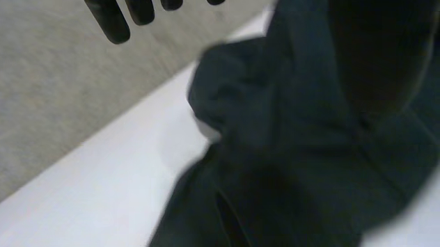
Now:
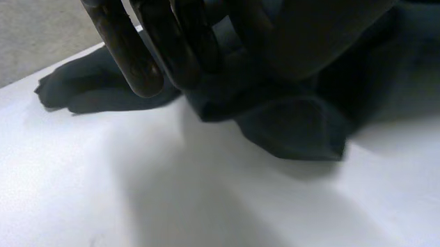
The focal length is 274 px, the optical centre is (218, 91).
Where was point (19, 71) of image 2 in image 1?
[108, 117]
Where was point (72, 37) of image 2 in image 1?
[142, 85]
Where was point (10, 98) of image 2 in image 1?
[112, 140]
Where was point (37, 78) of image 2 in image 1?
[123, 121]
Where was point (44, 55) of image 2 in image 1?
[124, 102]
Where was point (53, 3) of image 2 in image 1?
[126, 61]
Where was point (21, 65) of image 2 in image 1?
[109, 112]
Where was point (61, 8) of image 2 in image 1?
[132, 64]
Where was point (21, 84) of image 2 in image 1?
[113, 128]
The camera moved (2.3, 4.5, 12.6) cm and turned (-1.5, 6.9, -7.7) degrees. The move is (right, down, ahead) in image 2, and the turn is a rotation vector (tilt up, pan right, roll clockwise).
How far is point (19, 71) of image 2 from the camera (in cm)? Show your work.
Match in image 1: (108, 117)
Lens distortion: small
With the camera's turn undone = (108, 117) rotated by (1.5, -6.9, 7.7) degrees = (66, 93)
Parallax in x = 66 - 19 = 47 px
Pixels from centre = 66 - 218 = -152 px
Depth = (focal length * move right - pixels from centre * move ahead) / parallax = (274 * 2.3 - (-152) * 12.6) / 47 = (630.2 - (-1915.2)) / 47 = 2545.4 / 47 = 54.2 cm
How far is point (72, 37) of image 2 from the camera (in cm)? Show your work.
Match in image 1: (142, 85)
Lens distortion: small
With the camera's turn undone = (142, 85) rotated by (1.5, -6.9, 7.7) degrees = (107, 65)
Parallax in x = 107 - 72 = 35 px
Pixels from centre = 107 - 218 = -111 px
Depth = (focal length * move right - pixels from centre * move ahead) / parallax = (274 * 2.3 - (-111) * 12.6) / 35 = (630.2 - (-1398.6)) / 35 = 2028.8 / 35 = 58.0 cm
